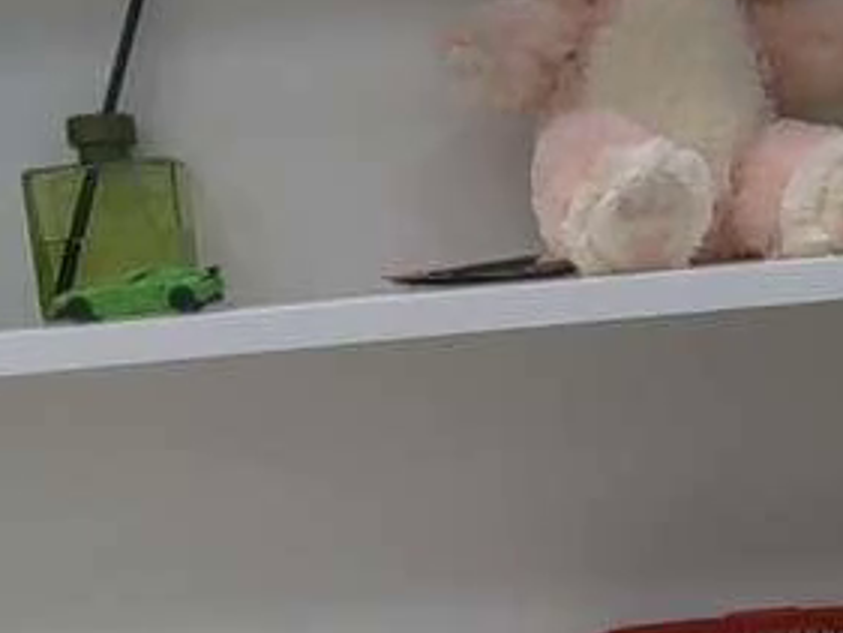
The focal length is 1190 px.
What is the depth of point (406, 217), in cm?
72.3
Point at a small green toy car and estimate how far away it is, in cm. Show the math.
Location: (172, 286)
Edge pixels: (57, 301), (224, 285)
Apparent size = √((224 - 57)² + (301 - 285)²) = 168 px
Physical size ≈ 7.6 cm
Distance = focal length · physical size / apparent size = 1190 · 7.6 / 168 = 53.8 cm
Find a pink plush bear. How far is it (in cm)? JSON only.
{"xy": [664, 46], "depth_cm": 59.6}
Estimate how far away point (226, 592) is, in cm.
76.1
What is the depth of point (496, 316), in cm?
49.1
